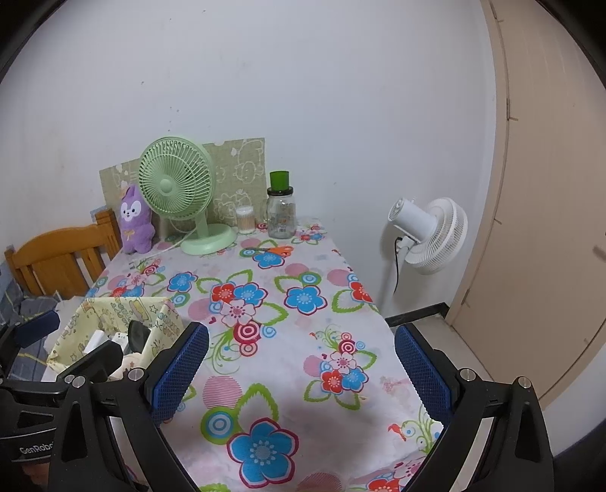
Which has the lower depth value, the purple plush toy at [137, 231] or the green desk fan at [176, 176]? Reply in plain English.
The nearer to the camera, of the purple plush toy at [137, 231] and the green desk fan at [176, 176], is the green desk fan.
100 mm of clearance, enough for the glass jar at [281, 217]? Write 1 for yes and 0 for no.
1
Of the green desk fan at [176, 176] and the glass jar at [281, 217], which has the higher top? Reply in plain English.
The one that's taller is the green desk fan.
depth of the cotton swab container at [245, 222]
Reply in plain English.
The cotton swab container at [245, 222] lies at roughly 687 mm from the camera.
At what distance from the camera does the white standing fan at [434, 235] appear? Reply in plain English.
The range from the camera to the white standing fan at [434, 235] is 670 mm.
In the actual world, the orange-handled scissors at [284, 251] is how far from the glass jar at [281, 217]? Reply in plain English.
A straight line from the orange-handled scissors at [284, 251] to the glass jar at [281, 217] would be 101 mm long.
